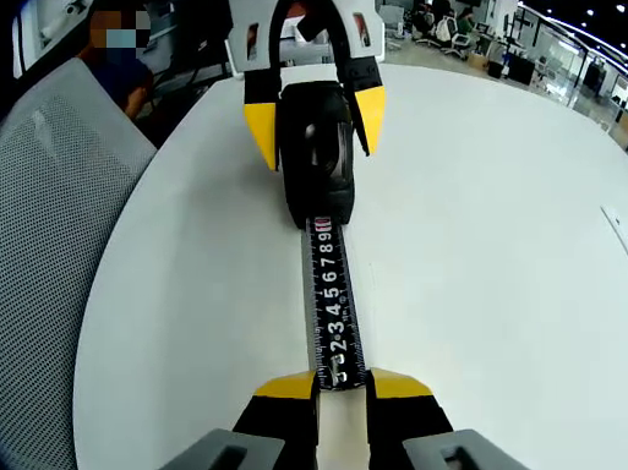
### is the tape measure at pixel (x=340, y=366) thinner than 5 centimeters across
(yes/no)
Yes

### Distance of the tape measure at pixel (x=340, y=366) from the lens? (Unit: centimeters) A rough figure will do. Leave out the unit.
11

